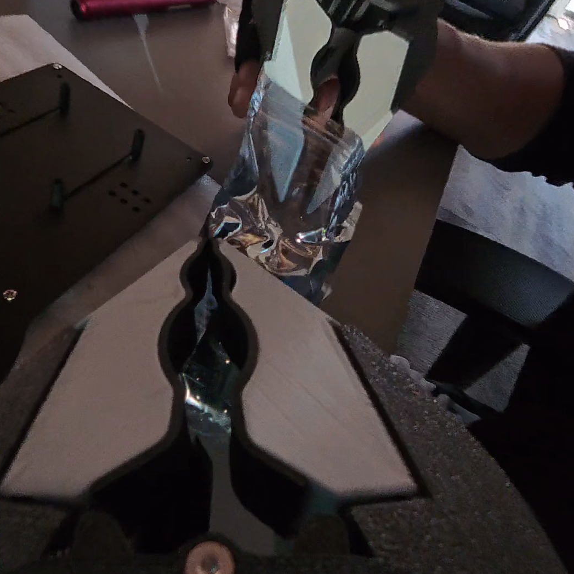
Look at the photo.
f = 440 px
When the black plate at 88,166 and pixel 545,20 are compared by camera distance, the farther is pixel 545,20.
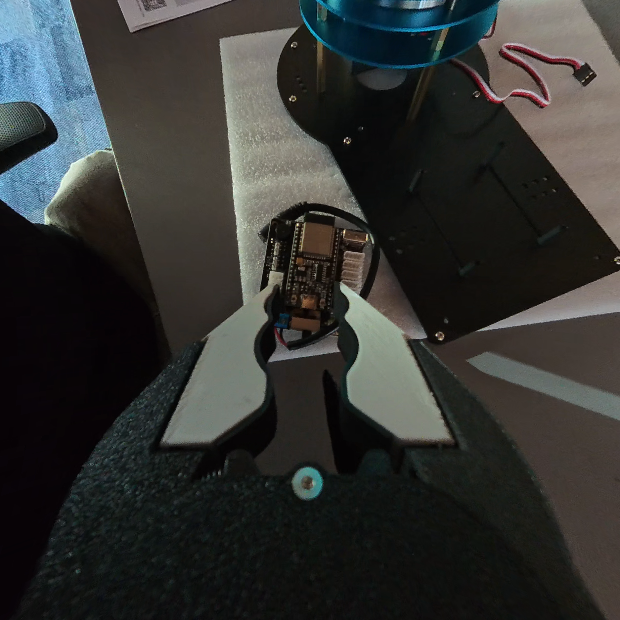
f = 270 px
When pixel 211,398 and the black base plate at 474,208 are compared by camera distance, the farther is the black base plate at 474,208.
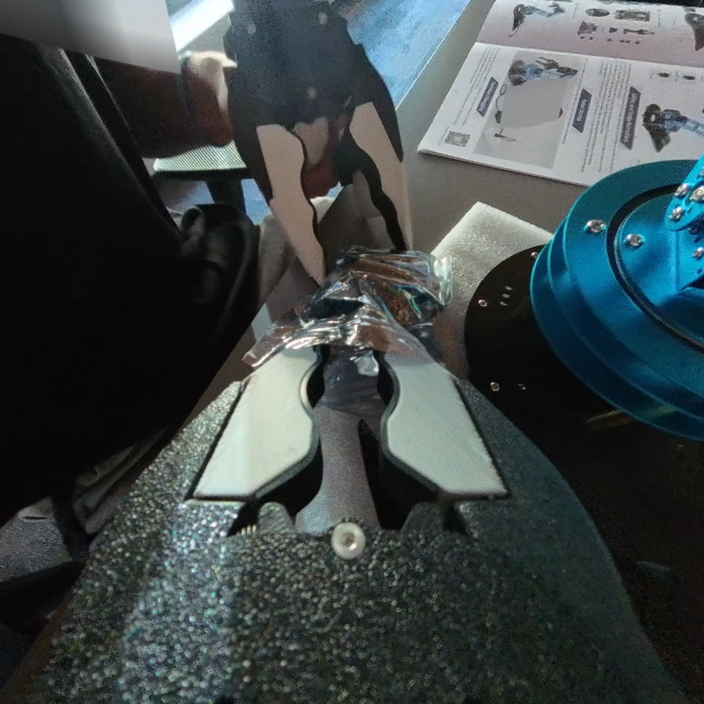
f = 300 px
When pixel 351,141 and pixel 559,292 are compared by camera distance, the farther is pixel 351,141.
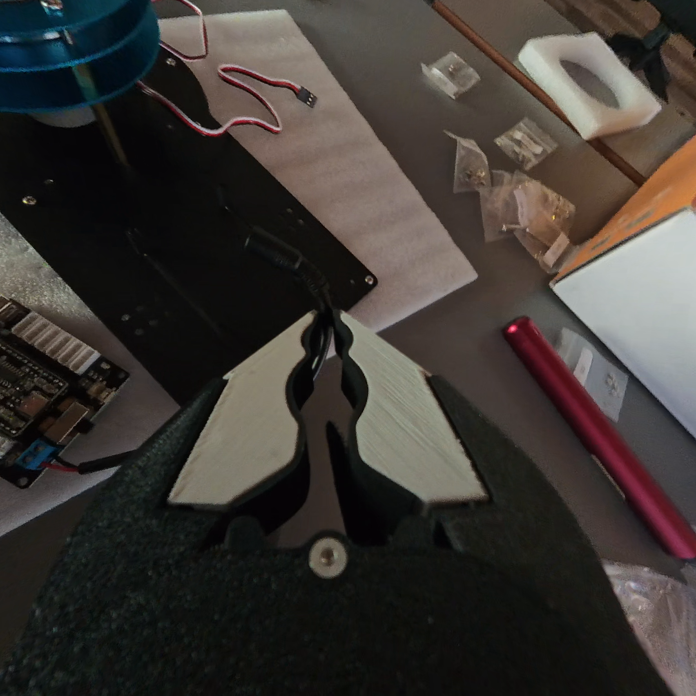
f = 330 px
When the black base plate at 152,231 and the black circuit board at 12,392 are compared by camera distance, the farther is the black base plate.
